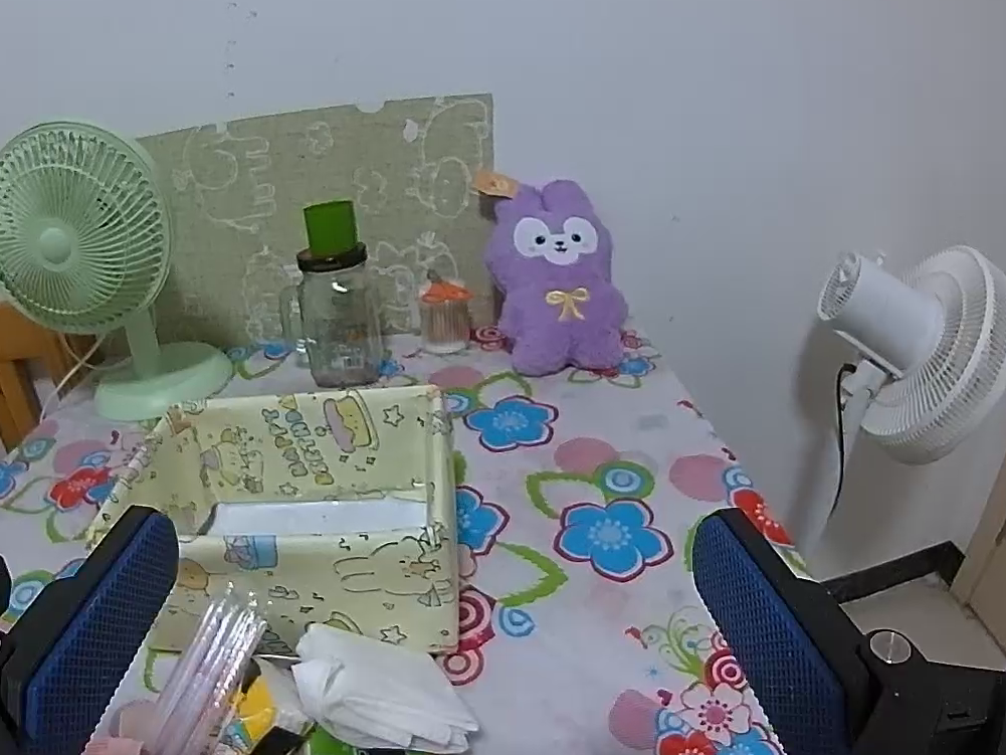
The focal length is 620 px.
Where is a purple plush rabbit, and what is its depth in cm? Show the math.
Pixel: (555, 281)
Endpoints: (497, 290), (611, 269)
Size in pixels = sqrt((611 - 497)^2 + (290 - 269)^2) = 116 px
Physical size ≈ 12.2 cm
Depth = focal length * physical size / size in pixels = 620 * 12.2 / 116 = 65.2 cm
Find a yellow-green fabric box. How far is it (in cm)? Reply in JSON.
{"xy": [341, 583], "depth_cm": 28.4}
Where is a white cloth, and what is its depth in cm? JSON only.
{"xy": [381, 689], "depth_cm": 23.1}
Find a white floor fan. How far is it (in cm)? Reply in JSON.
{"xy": [912, 352], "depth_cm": 57.5}
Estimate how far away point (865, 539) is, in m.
0.96
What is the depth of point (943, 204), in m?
0.70
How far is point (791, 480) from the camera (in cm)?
87.3
